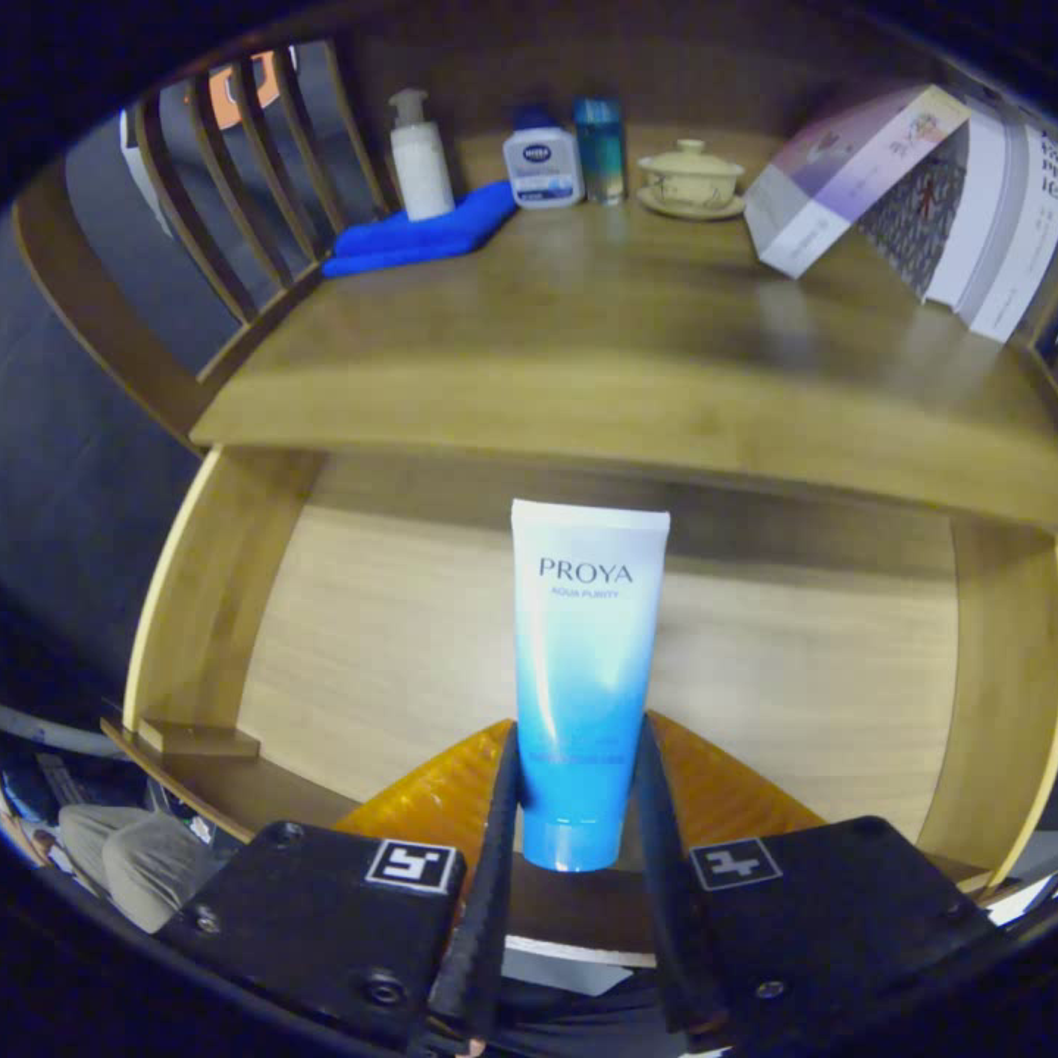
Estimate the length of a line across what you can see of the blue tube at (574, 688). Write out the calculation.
Real span ≈ 3.4 cm
Edges: (516, 683), (647, 695)
Apparent span = √((647 - 516)² + (695 - 683)²) = 132 px
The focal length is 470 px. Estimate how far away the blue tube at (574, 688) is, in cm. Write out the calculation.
Distance from the camera = focal length × real span / apparent span = 470 × 3.4 / 132 = 12.1 cm
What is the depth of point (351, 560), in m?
0.297
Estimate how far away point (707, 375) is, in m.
0.196
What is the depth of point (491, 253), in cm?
28.6
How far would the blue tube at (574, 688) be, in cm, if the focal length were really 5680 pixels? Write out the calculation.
Distance from the camera = focal length × real span / apparent span = 5680 × 3.4 / 132 = 146.3 cm
